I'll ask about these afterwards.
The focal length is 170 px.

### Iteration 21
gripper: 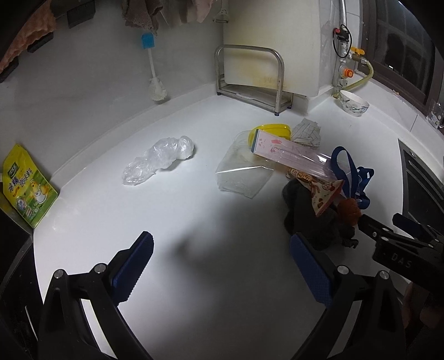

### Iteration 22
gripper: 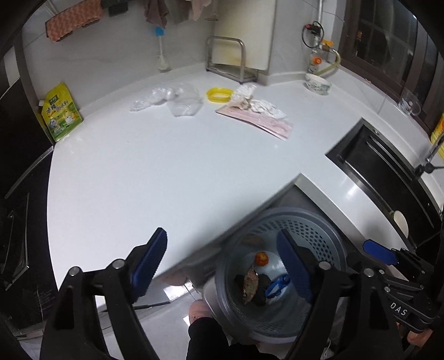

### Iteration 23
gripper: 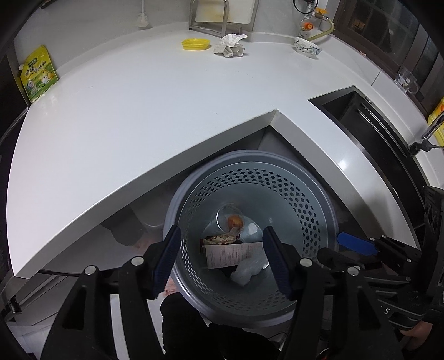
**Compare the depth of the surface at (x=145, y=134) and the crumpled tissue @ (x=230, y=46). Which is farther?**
The crumpled tissue @ (x=230, y=46).

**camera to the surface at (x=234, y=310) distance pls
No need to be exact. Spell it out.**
Nineteen centimetres.

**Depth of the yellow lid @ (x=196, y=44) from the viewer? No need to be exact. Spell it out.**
Thirty-five centimetres.

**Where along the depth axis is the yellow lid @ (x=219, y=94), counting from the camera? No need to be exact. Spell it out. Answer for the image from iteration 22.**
Forty-six centimetres.

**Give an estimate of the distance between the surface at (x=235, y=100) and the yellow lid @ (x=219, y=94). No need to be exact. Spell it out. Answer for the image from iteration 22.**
Twelve centimetres.

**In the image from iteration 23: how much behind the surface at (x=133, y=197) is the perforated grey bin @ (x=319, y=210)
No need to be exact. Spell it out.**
Nine centimetres.

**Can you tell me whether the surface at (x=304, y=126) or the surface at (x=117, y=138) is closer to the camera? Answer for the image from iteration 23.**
The surface at (x=117, y=138).

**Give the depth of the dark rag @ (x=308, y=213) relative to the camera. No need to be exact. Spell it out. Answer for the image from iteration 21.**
Eighteen centimetres.

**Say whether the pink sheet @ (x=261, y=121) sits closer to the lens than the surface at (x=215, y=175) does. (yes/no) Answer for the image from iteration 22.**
No.

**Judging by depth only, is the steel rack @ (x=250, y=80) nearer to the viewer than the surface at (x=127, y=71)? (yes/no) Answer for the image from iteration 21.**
No.

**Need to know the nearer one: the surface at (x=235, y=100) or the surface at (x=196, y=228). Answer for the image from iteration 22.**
The surface at (x=196, y=228).

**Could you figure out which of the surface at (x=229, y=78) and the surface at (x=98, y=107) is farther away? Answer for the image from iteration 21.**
The surface at (x=229, y=78).

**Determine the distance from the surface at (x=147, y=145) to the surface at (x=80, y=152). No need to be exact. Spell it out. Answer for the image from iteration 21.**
Eighteen centimetres.

